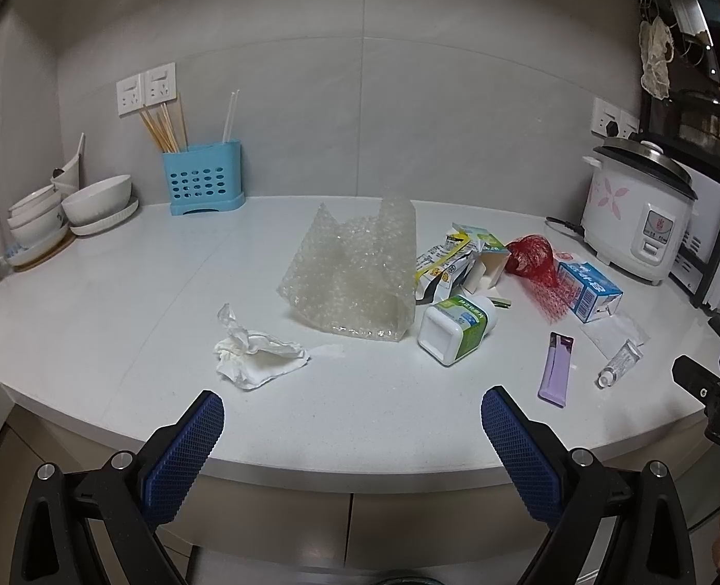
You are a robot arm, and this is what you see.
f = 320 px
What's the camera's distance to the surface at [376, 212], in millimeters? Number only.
558

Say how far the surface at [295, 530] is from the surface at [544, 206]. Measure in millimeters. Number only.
774

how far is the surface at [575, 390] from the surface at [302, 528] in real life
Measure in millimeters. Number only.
355

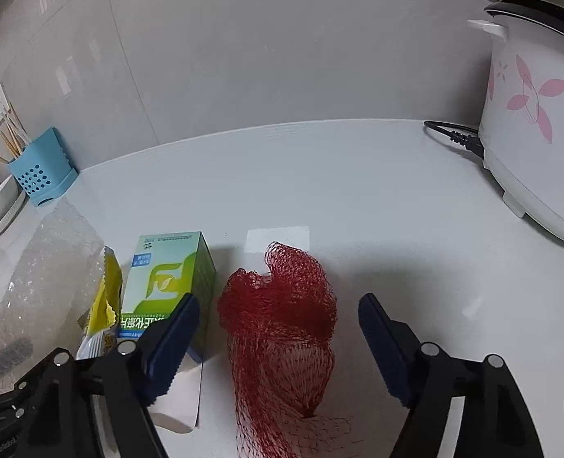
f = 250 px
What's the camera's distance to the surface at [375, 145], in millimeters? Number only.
281

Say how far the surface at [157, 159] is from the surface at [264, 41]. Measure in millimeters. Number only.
232

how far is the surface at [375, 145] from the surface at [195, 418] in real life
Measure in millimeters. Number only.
320

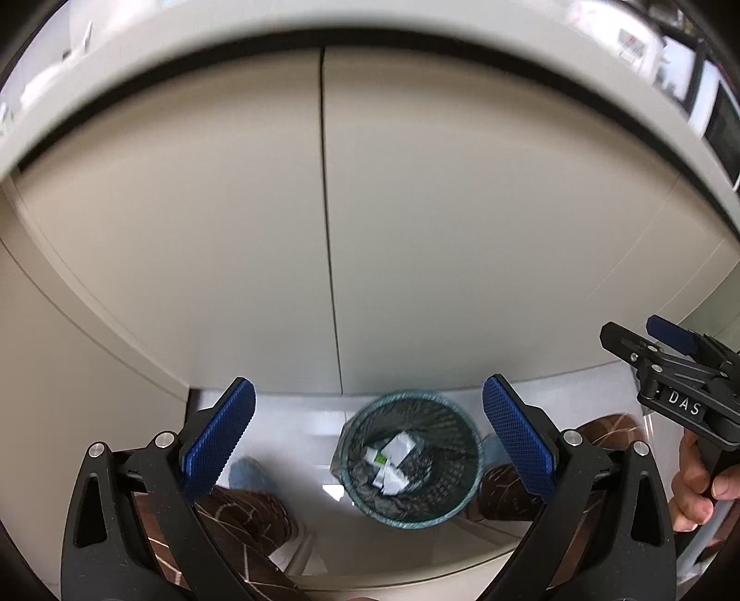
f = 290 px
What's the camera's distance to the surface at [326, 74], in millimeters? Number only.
126

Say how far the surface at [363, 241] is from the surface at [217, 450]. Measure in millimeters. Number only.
209

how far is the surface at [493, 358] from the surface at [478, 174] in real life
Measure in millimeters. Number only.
424

